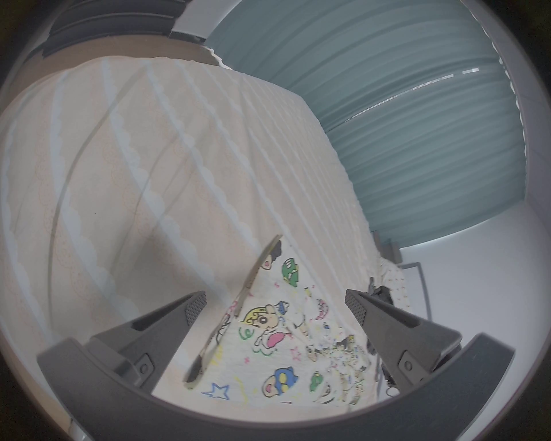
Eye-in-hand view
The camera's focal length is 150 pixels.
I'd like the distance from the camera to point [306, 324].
Roughly 8.7 inches from the viewpoint.

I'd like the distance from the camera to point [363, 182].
Roughly 51.9 inches from the viewpoint.

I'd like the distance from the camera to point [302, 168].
Roughly 16.2 inches from the viewpoint.

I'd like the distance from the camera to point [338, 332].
Roughly 11.3 inches from the viewpoint.

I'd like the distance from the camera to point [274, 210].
Roughly 10.3 inches from the viewpoint.

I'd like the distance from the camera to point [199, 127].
Roughly 7.2 inches from the viewpoint.

